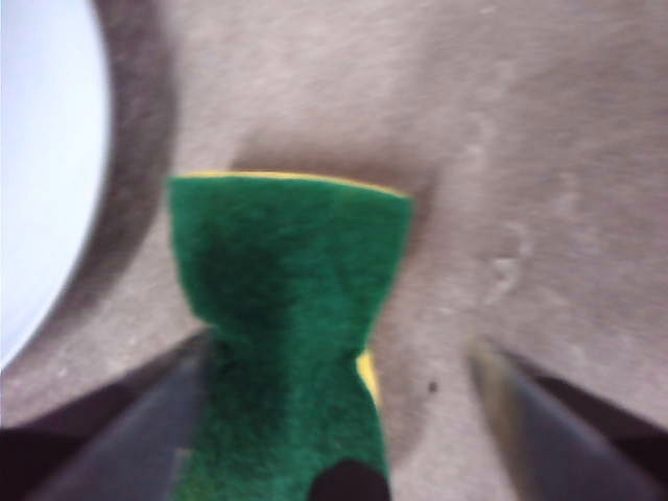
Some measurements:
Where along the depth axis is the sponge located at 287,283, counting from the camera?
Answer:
approx. 0.126 metres
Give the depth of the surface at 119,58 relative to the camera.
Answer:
approx. 0.162 metres
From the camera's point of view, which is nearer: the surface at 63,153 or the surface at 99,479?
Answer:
the surface at 99,479
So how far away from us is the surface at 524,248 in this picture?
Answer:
approx. 0.159 metres
